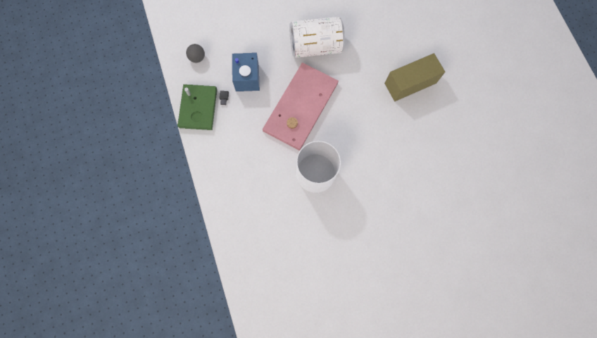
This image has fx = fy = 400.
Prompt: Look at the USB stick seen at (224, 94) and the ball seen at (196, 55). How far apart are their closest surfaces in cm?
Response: 8

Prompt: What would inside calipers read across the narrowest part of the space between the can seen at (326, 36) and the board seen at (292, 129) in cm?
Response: 1

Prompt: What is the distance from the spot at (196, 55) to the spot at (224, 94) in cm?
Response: 10

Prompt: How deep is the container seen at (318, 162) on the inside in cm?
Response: 8

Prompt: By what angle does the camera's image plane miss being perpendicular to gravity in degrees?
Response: 14

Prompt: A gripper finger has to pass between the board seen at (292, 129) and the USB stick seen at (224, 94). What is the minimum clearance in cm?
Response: 10

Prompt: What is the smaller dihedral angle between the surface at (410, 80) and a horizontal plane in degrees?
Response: 0

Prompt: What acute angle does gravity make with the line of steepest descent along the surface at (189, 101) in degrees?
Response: 89

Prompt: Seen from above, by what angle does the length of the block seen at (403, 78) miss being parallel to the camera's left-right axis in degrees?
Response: 25

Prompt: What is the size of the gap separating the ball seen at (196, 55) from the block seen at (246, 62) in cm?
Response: 7

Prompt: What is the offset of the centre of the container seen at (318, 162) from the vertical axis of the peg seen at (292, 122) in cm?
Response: 11

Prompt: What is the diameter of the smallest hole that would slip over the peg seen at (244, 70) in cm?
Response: 2

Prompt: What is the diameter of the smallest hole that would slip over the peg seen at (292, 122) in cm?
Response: 2

